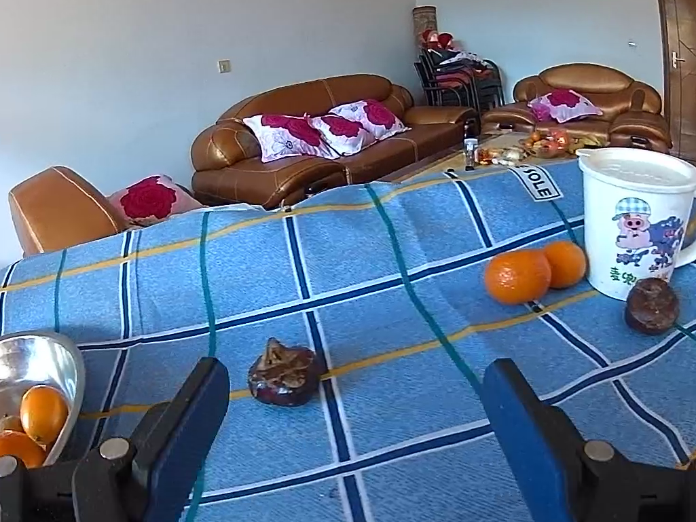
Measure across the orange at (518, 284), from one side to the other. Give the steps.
Physical size ≈ 3.7 cm
Edge pixels: (513, 251), (521, 303)
Size in pixels = √((521 − 513)² + (303 − 251)²) = 53 px
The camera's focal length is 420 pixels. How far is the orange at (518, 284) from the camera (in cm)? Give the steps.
Depth = focal length × physical size / size in pixels = 420 × 3.7 / 53 = 29.3 cm
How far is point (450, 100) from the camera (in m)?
3.705
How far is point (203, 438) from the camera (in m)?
0.087
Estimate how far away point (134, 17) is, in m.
2.052
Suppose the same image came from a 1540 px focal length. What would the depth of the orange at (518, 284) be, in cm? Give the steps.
Depth = focal length × physical size / size in pixels = 1540 × 3.7 / 53 = 107.5 cm
